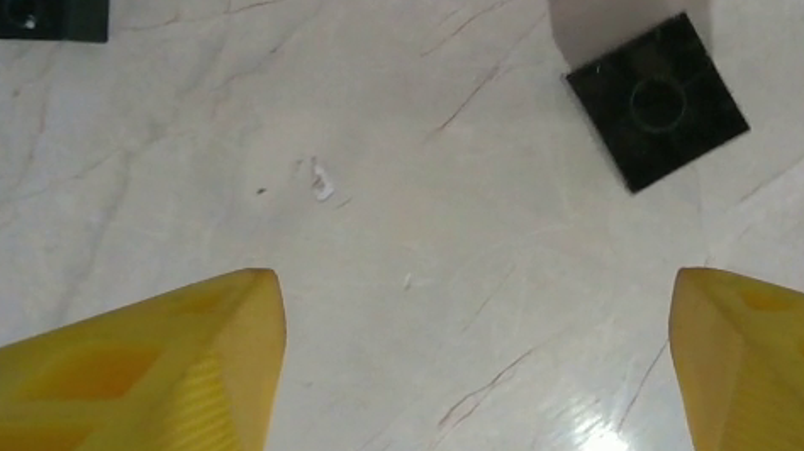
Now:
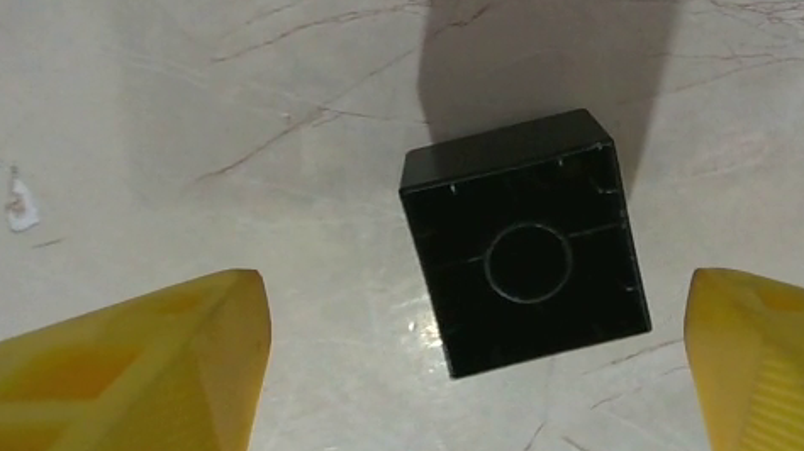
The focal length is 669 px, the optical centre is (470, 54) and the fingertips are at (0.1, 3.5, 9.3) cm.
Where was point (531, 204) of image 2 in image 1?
[648, 66]
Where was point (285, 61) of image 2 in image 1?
[466, 43]
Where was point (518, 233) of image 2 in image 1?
[645, 87]
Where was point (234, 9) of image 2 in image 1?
[428, 19]
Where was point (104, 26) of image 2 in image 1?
[351, 51]
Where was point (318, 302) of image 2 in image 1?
[526, 202]
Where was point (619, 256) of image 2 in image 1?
[716, 88]
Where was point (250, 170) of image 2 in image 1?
[460, 120]
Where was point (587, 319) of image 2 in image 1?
[707, 134]
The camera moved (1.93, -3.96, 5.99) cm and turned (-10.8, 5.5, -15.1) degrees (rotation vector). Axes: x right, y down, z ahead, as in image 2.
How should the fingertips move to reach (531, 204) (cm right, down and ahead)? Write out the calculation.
Same point in image 1: (648, 66)
Lens distortion: small
Without the rotation = (648, 66) rotated by (10.8, -5.5, 15.1) degrees = (590, -21)
Shift in y = -21 - 204 = -225 px
Pixels from centre = -21 - 54 = -75 px
Depth = (focal length · move down - pixels from centre · move ahead) / shift = (669 · (-3.96) - (-75) · 5.99) / (-225) = (-2649.24 - (-449.25)) / (-225) = -2199.99 / (-225) = 9.8 cm
Right of the camera = (x - centre x) · depth / focal length = (531 - 470) · 9.8 / 669 = 0.9 cm
Down from the camera = (y - centre y) · depth / focal length = (204 - 54) · 9.8 / 669 = 2.2 cm
From the fingertips = (right, down, depth) - fingertips = (0.9, 2.2, 9.8) - (0.1, 3.5, 9.3) = (0.8, -1.3, 0.5) cm
If I closed now, would that point be between the fingertips? maybe
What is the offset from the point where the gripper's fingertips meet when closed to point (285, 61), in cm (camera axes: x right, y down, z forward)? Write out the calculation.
Same point in image 1: (466, 43)
Lens distortion: small
Without the rotation = (466, 43) rotated by (10.8, -5.5, 15.1) degrees = (421, -93)
Shift in y = -93 - 61 = -154 px
Pixels from centre = -93 - 54 = -147 px
Depth = (focal length · move down - pixels from centre · move ahead) / shift = (669 · (-3.96) - (-147) · 5.99) / (-154) = (-2649.24 - (-880.53)) / (-154) = -1768.71 / (-154) = 11.5 cm
Right of the camera = (x - centre x) · depth / focal length = (285 - 470) · 11.5 / 669 = -3.2 cm
Down from the camera = (y - centre y) · depth / focal length = (61 - 54) · 11.5 / 669 = 0.1 cm
From the fingertips = (right, down, depth) - fingertips = (-3.2, 0.1, 11.5) - (0.1, 3.5, 9.3) = (-3.3, -3.4, 2.2) cm
If I closed now, would that point be between the fingertips? no
